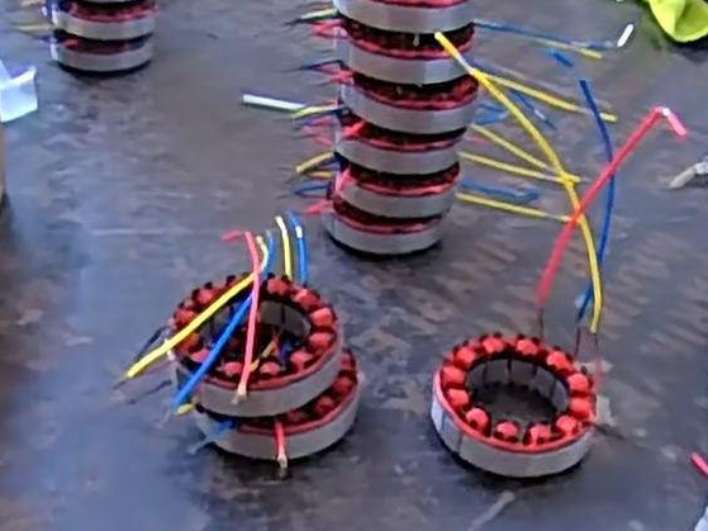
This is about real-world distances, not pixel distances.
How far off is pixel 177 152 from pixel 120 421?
0.301 m

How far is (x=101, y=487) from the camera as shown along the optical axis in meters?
0.479

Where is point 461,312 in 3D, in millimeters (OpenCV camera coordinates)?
(69, 30, 617)

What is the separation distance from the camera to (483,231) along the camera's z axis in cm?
69.5

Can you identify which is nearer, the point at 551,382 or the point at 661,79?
the point at 551,382

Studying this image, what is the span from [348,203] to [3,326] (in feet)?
0.731

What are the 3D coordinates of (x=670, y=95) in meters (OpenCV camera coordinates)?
(0.301, -0.161, 0.892)

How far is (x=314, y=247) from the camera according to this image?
65.7 cm

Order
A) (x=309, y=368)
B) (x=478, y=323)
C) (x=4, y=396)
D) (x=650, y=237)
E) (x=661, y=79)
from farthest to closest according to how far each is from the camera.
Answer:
(x=661, y=79)
(x=650, y=237)
(x=478, y=323)
(x=4, y=396)
(x=309, y=368)

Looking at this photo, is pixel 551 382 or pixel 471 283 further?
pixel 471 283

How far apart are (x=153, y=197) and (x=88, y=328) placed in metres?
0.156

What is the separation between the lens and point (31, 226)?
65.2cm

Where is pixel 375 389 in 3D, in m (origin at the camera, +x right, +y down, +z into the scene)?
(0.012, 0.069, 0.546)

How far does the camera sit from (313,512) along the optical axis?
1.574 feet

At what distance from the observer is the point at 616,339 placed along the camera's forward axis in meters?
0.591

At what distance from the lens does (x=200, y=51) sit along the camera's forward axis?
92.4 cm

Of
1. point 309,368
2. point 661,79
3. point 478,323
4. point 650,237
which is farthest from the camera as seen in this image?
point 661,79

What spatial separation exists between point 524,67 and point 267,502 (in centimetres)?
53.9

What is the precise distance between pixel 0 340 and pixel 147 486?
0.479 ft

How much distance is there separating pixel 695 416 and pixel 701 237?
19.3cm

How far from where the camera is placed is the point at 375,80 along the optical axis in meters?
0.583

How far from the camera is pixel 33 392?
0.529 meters

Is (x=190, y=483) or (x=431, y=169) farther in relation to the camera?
(x=431, y=169)
